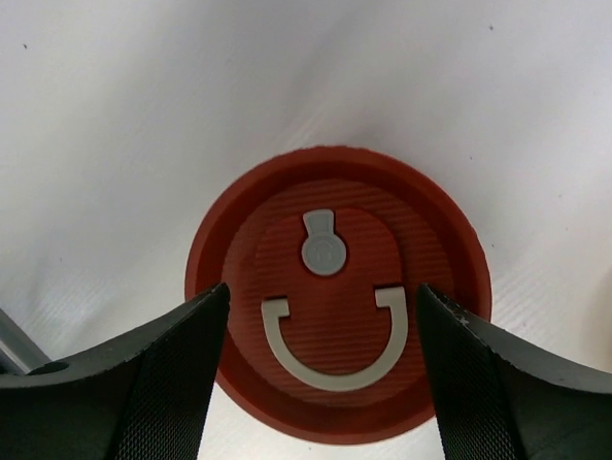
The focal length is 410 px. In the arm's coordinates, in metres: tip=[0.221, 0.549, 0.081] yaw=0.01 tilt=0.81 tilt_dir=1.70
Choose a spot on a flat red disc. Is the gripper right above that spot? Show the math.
Flat red disc: pixel (332, 181)
Going straight down, the gripper lands at: (320, 289)
Offset right in the picture ≈ 0.004 m
Offset up in the picture ≈ 0.040 m
Picture right, in the arm's axes = (cos(yaw), sin(yaw)) = (cos(0.01), sin(0.01)) = (1.000, 0.010)
Picture up, in the arm's axes = (-sin(yaw), cos(yaw)) = (-0.010, 1.000)
Move = offset right × picture right + offset up × picture up = 0.004 × (1.000, 0.010) + 0.040 × (-0.010, 1.000) = (0.004, 0.040) m
Target = tip + move = (0.221, 0.549) + (0.004, 0.040) = (0.225, 0.589) m
Distance to move = √(0.004² + 0.040²) = 0.040 m
Lined up (within 0.02 m)? 0.040 ≥ 0.02, so no
